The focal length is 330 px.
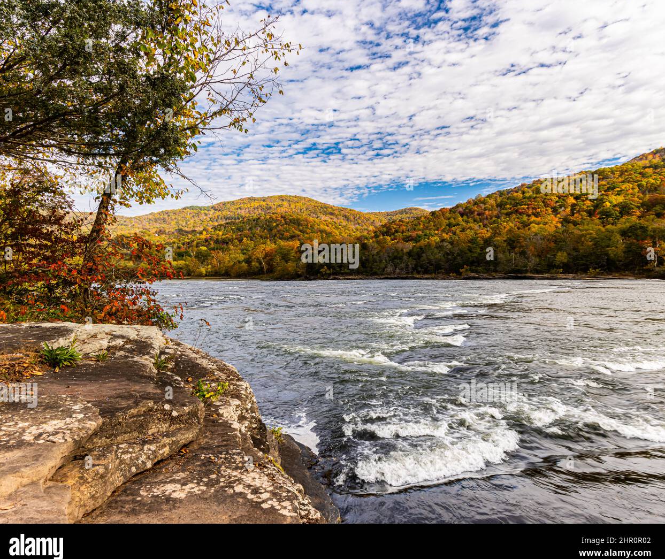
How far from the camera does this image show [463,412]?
7913 millimetres

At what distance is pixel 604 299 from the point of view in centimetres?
3156

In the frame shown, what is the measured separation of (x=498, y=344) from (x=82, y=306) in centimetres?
1532

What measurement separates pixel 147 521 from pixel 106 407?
5.44ft

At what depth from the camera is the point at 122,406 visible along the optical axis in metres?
3.95

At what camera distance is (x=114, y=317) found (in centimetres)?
924

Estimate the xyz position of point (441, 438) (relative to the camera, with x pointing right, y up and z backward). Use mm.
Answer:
(2178, -3207, -6731)

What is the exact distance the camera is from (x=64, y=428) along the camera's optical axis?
333 centimetres

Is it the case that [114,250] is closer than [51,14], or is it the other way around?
[51,14]

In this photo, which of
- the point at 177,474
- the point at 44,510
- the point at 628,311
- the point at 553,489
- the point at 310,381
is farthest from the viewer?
the point at 628,311

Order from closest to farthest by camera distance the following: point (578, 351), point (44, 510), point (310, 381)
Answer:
point (44, 510) → point (310, 381) → point (578, 351)

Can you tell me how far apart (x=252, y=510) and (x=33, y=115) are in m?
8.36

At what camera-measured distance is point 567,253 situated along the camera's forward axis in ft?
256

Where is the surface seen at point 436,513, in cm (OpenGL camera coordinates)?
(148, -332, -475)

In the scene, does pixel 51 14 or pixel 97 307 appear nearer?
pixel 51 14

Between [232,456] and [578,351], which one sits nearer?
[232,456]

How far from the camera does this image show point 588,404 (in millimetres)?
8325

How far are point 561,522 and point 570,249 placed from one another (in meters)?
90.7

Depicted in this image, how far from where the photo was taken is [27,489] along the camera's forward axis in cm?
256

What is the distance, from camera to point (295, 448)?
21.0 feet

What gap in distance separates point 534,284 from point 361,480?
6196 centimetres

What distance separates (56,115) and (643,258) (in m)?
91.5
